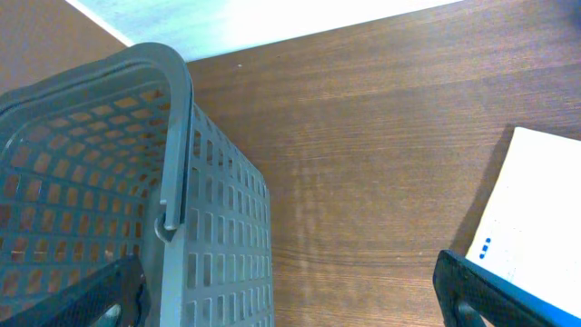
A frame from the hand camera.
If you measured straight from the spot at (x=343, y=251) to the spot at (x=402, y=133) with a ruler, what would you get? [m] Format: JSON Answer: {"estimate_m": 0.198}
In terms of depth, which comes first from the camera: the spot at (x=383, y=312) or the spot at (x=445, y=83)? Format: JSON Answer: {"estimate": "spot at (x=383, y=312)"}
What's the z-distance of the spot at (x=402, y=133) from the camera? [m] Format: JSON Answer: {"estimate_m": 0.450}
Distance of the spot at (x=343, y=251) from the lens? [m] Format: JSON Answer: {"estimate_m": 0.428}
Estimate the camera's range to the spot at (x=350, y=170). [m] Format: JSON Answer: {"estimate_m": 0.461}
Estimate the real-world distance between the spot at (x=349, y=173) and the spot at (x=350, y=170). [m] Format: JSON Answer: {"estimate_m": 0.006}
From this vantage point, how far off is the spot at (x=349, y=173)? [m] Format: JSON Answer: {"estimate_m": 0.461}
